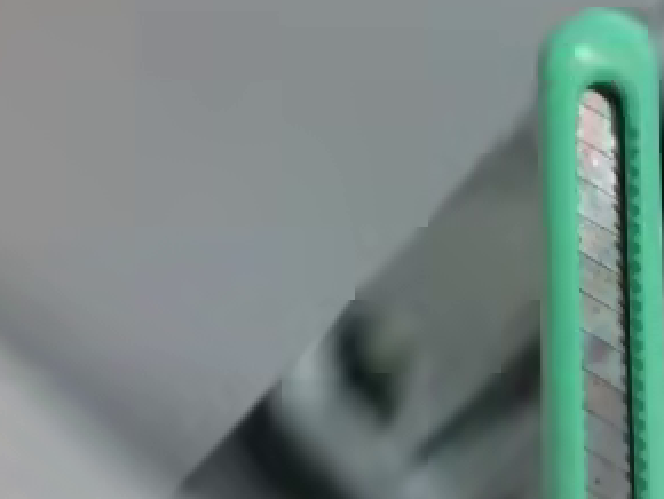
> Tell me the depth offset from the surface at (303, 65) to the surface at (479, 278). Roughly is fine. Say it as you would aloud.
One hundred eighty centimetres
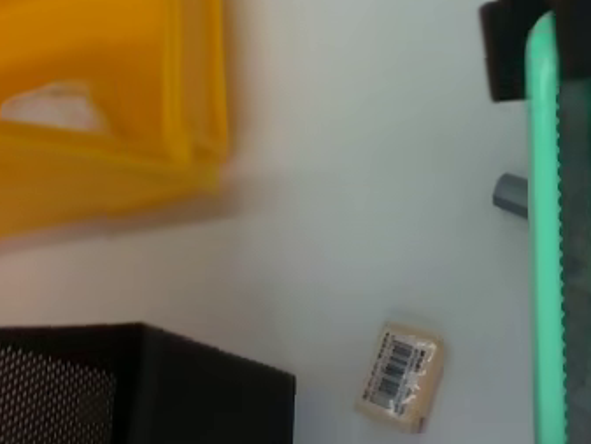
> Tell me the depth offset from the surface at (169, 376) to the surface at (72, 246). Roughly is fine. Say it as you would aloud.
Fourteen centimetres
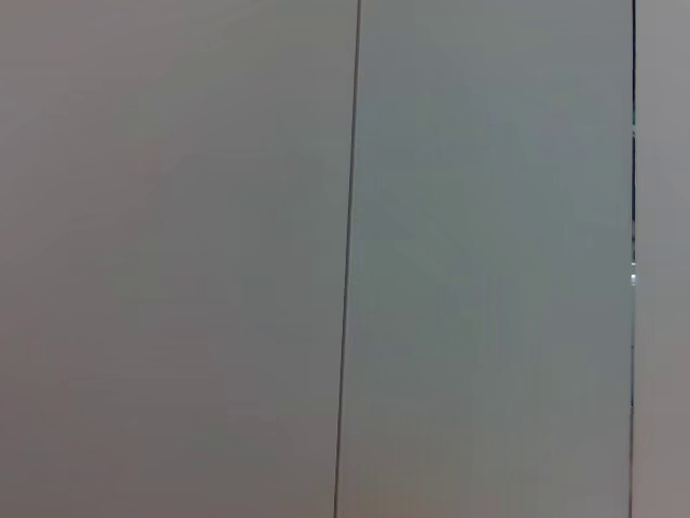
> Tell me the depth offset from the surface at (40, 449) to the surface at (603, 267). Roughly is fine. Say it as you would aloud.
Thirty-six centimetres
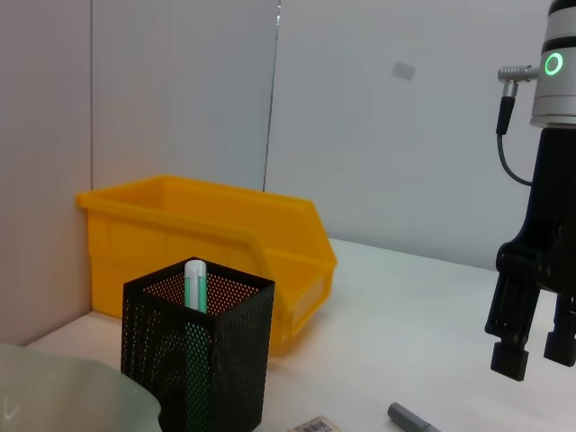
> Tell me the depth offset from the surface at (198, 406) to the surface at (332, 172). Roughly is fine. Say it as you would aloud.
Fifty-three centimetres
